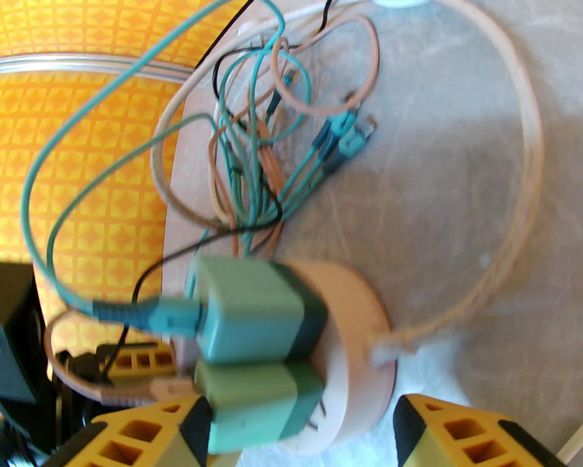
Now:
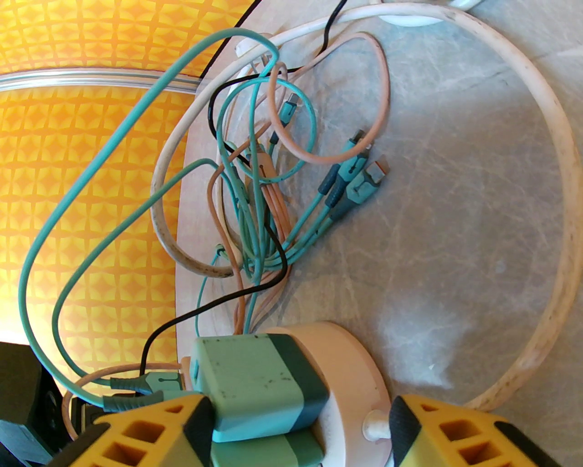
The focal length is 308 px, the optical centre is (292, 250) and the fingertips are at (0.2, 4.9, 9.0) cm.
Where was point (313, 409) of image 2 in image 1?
[312, 329]
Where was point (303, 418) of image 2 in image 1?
[302, 338]
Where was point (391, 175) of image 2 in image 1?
[379, 129]
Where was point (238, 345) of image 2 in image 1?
[238, 264]
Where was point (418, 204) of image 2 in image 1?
[405, 151]
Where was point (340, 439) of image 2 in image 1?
[341, 361]
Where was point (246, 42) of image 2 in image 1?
[248, 25]
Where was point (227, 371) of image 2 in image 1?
[227, 279]
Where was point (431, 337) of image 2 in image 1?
[422, 269]
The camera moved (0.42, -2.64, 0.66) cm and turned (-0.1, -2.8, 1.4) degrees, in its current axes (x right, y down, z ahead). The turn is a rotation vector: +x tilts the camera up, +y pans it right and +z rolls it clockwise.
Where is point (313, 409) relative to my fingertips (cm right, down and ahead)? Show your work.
In image 1: (312, 329)
Lens distortion: too large to triangulate
Depth by eye ~ 10.5 cm
Right of the camera ~ 0.8 cm
Down from the camera ~ 6.0 cm
From the fingertips = (right, down, depth) - fingertips = (0.8, 6.0, 10.5) - (0.2, 4.9, 9.0) = (0.6, 1.1, 1.5) cm
If I closed now, would that point be between the fingertips? maybe
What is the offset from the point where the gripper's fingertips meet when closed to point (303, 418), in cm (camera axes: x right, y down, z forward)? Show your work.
In image 1: (302, 338)
Lens distortion: too large to triangulate
Depth by eye ~ 10.6 cm
Right of the camera ~ 0.4 cm
Down from the camera ~ 6.5 cm
From the fingertips = (right, down, depth) - fingertips = (0.4, 6.5, 10.6) - (0.2, 4.9, 9.0) = (0.2, 1.6, 1.6) cm
If I closed now, would that point be between the fingertips? no
